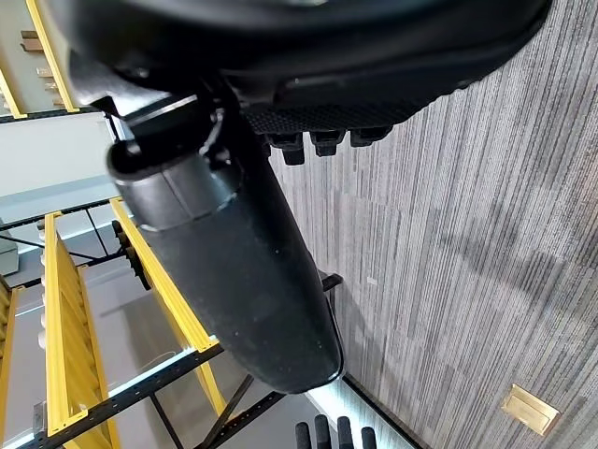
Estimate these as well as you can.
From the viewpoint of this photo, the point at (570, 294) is 57.1cm away.
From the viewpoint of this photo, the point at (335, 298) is 129.3cm away.
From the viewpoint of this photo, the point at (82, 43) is 4.2cm away.
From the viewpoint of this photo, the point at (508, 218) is 61.9cm away.
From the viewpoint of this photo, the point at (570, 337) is 59.3cm away.
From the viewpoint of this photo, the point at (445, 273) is 79.1cm away.
